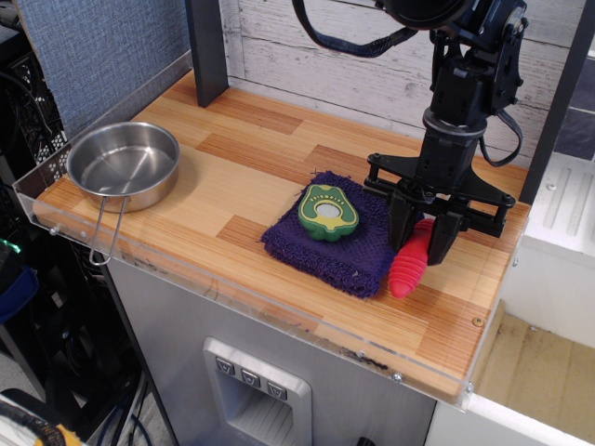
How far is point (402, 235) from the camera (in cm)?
40.9
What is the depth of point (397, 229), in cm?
40.8
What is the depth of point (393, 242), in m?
0.417
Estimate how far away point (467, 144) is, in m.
0.354
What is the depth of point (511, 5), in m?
0.299
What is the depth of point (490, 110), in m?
0.341
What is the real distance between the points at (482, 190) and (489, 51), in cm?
10.1
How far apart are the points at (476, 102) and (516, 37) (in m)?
0.041
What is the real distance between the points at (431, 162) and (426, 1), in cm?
14.6
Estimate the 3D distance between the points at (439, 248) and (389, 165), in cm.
6.9
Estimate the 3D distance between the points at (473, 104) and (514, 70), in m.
0.032
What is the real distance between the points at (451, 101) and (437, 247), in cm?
10.7
